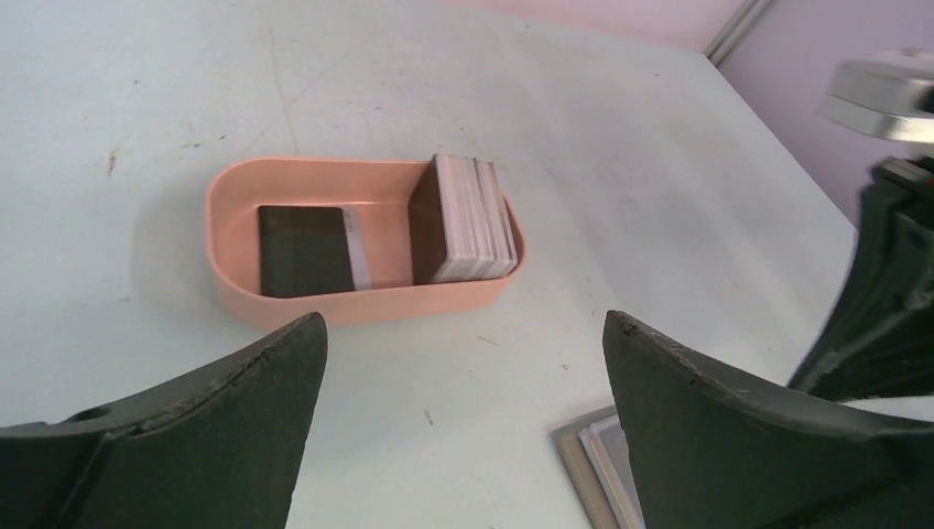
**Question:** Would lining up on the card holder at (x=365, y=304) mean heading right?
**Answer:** No

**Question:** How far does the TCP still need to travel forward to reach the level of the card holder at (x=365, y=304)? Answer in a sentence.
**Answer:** Along where the gripper points, the separation between its tips and the card holder at (x=365, y=304) is 0.070 meters.

